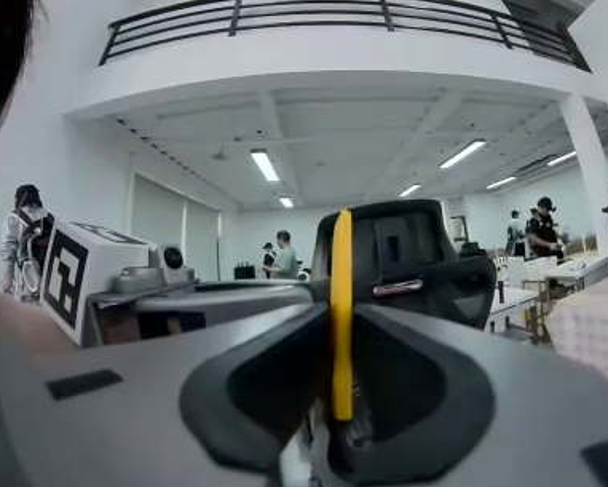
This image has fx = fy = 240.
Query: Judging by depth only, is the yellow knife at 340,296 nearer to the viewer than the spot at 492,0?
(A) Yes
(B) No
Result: (A) Yes
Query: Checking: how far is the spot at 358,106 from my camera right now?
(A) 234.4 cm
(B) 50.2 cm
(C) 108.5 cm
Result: (A) 234.4 cm
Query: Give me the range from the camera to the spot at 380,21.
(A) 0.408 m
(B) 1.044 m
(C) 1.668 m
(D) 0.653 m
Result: (C) 1.668 m
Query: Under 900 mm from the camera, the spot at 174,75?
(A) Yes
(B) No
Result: (B) No
